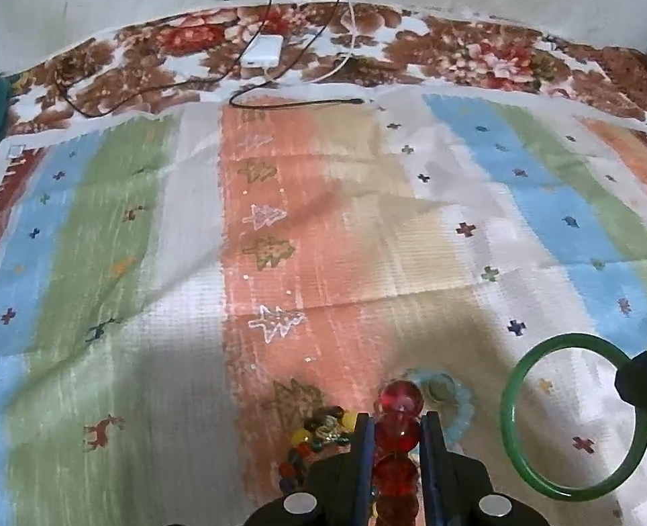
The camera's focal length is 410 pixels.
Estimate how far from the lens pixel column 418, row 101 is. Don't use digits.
Sixty-one centimetres
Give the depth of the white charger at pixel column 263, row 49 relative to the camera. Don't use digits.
Seventy-one centimetres
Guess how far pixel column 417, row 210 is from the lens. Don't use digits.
Forty-one centimetres
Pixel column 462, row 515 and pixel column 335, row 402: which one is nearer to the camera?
Pixel column 462, row 515
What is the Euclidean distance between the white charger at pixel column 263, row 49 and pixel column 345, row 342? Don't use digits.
Sixty-four centimetres
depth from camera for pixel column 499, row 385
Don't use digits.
Twenty-seven centimetres
